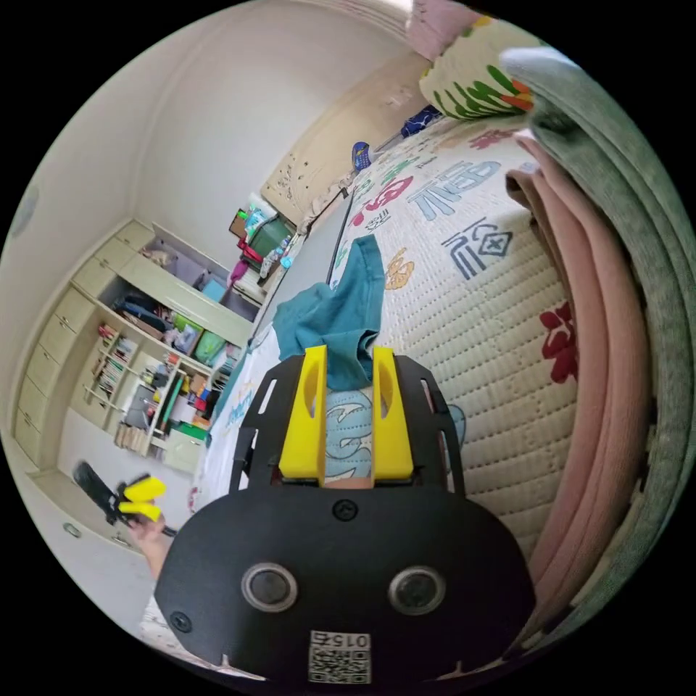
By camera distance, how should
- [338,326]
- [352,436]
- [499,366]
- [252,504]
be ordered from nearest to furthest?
[252,504] < [499,366] < [352,436] < [338,326]

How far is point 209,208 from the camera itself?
1.95 m

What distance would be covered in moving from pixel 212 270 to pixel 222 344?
128.5 cm

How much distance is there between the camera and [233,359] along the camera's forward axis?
2.85 meters

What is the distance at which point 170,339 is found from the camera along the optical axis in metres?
2.29

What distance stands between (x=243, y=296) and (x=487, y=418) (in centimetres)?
308.9

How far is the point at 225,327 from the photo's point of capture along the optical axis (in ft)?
9.20

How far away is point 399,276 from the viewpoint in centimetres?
24.3

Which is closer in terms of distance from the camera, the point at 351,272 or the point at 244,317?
the point at 351,272

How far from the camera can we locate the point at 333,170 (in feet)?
5.15

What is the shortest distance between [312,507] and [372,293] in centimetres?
25.7

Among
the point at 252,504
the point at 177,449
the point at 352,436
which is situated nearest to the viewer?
the point at 252,504

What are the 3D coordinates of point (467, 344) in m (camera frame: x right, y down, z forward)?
(0.092, -0.007, 0.139)

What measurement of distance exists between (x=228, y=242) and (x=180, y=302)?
110.4 centimetres

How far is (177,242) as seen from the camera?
2.31m

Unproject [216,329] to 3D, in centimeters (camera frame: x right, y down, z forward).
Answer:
(-192.9, -36.3, 269.4)

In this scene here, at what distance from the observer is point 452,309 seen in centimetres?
16.3

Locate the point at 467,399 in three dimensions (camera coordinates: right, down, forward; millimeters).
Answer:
(82, 30, 122)

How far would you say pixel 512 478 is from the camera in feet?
0.26

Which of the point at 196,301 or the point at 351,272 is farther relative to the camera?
the point at 196,301

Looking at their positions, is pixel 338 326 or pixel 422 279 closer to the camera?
pixel 422 279

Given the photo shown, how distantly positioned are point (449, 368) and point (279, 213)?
2.70 metres

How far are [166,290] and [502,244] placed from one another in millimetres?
3543
